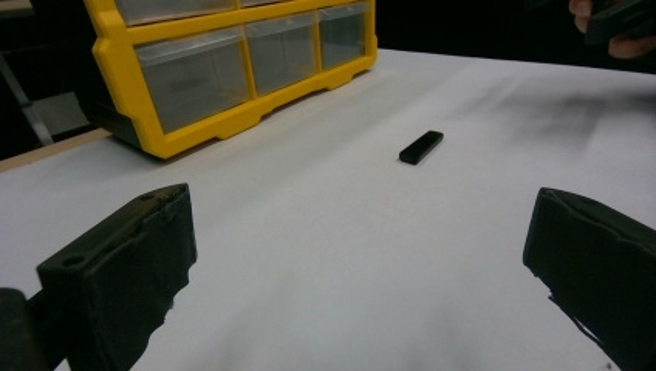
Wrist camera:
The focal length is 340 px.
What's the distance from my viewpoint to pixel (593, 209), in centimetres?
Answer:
Approximately 7.5 centimetres
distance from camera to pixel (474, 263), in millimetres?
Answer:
Approximately 199 millimetres
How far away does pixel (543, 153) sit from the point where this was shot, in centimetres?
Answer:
Approximately 30.3 centimetres
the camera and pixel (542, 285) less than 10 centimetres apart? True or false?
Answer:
False
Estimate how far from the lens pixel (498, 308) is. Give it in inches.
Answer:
Approximately 6.8 inches
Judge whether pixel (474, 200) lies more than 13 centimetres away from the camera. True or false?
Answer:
True
